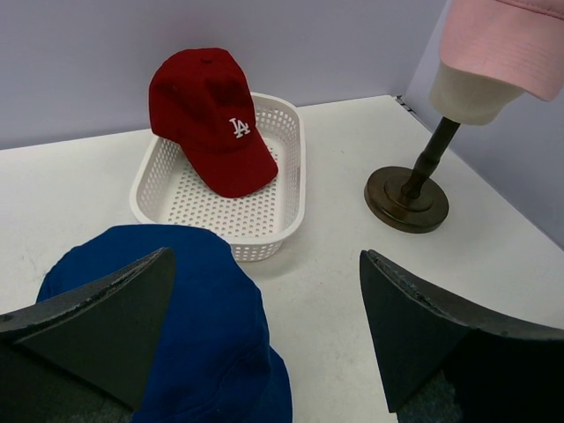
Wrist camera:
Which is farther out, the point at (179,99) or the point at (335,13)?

The point at (335,13).

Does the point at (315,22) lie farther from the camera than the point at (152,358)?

Yes.

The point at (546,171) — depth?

26.9 inches.

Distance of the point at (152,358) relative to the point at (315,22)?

28.1 inches.

